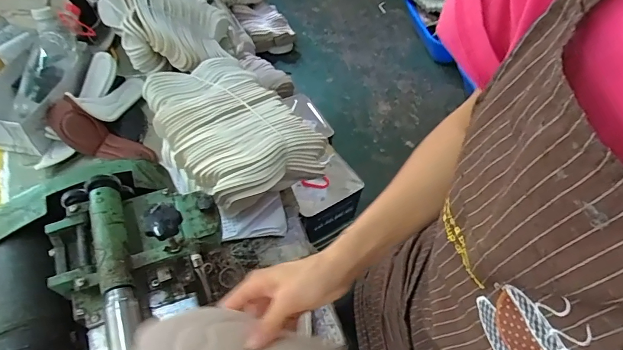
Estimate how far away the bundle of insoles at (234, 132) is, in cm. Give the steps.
Edge pixels: (160, 72), (286, 187)
Physical size ≈ 33.9 cm
Size in pixels = √((286 - 160)² + (187 - 72)²) = 171 px
Focal length ≈ 400 px
Distance from the camera = focal length · physical size / size in pixels = 400 · 33.9 / 171 = 79.3 cm
